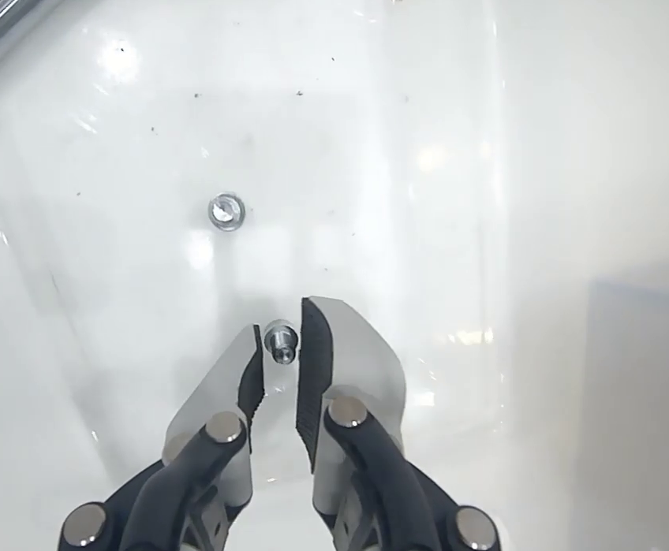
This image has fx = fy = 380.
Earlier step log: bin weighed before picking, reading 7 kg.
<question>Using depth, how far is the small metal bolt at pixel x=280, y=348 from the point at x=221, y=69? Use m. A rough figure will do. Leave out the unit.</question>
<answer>0.09</answer>
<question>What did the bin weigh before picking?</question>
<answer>7 kg</answer>
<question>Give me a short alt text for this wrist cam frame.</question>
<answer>A two-jaw robot gripper reaches for one of two small metal parts on a shiny white surface.</answer>
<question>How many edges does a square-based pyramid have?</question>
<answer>A square-based pyramid has eight edges.</answer>
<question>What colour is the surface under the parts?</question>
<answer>It's white.</answer>
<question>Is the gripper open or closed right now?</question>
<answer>Partly open</answer>
